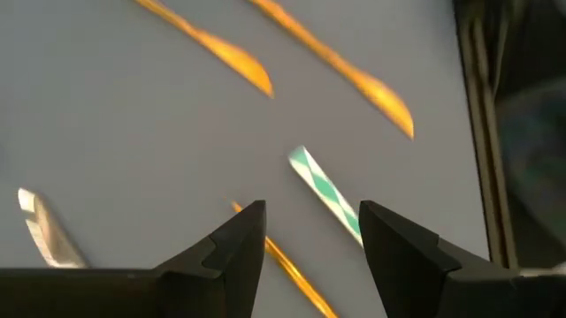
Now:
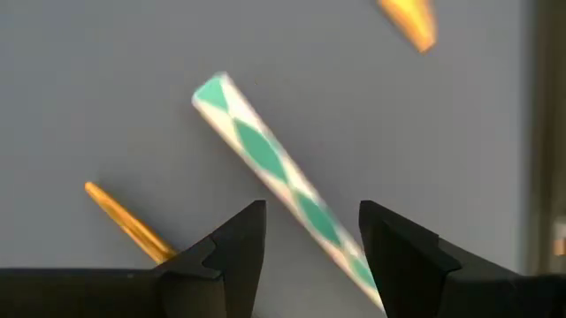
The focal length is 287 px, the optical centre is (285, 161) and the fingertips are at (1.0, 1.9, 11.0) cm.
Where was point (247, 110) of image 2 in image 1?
[317, 167]
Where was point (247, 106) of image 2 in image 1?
[316, 164]
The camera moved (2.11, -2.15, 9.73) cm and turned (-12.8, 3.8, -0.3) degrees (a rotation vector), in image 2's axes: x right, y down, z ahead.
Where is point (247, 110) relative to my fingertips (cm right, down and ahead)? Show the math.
In image 1: (317, 167)
Lens distortion: small
With the camera's turn undone = (317, 167) rotated by (12.8, -3.8, 0.3) degrees = (298, 102)
Parallax in x = 298 - 247 = 51 px
Pixels from centre = 298 - 285 = 13 px
Depth = (focal length * move right - pixels from centre * move ahead) / parallax = (287 * 2.11 - 13 * 9.73) / 51 = (605.57 - 126.49) / 51 = 479.08 / 51 = 9.4 cm
Right of the camera = (x - centre x) * depth / focal length = (247 - 285) * 9.4 / 287 = -1.2 cm
Down from the camera = (y - centre y) * depth / focal length = (110 - 161) * 9.4 / 287 = -1.7 cm
Offset = (right, down, depth) - fingertips = (-1.2, -1.7, 9.4) - (1.0, 1.9, 11.0) = (-2.2, -3.6, -1.6) cm
Between the fingers? no
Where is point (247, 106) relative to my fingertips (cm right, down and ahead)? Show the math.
In image 1: (316, 164)
Lens distortion: small
With the camera's turn undone = (316, 164) rotated by (12.8, -3.8, 0.3) degrees = (297, 99)
Parallax in x = 297 - 247 = 50 px
Pixels from centre = 297 - 285 = 12 px
Depth = (focal length * move right - pixels from centre * move ahead) / parallax = (287 * 2.11 - 12 * 9.73) / 50 = (605.57 - 116.76) / 50 = 488.81 / 50 = 9.8 cm
Right of the camera = (x - centre x) * depth / focal length = (247 - 285) * 9.8 / 287 = -1.3 cm
Down from the camera = (y - centre y) * depth / focal length = (106 - 161) * 9.8 / 287 = -1.9 cm
Offset = (right, down, depth) - fingertips = (-1.3, -1.9, 9.8) - (1.0, 1.9, 11.0) = (-2.3, -3.8, -1.2) cm
Between the fingers? no
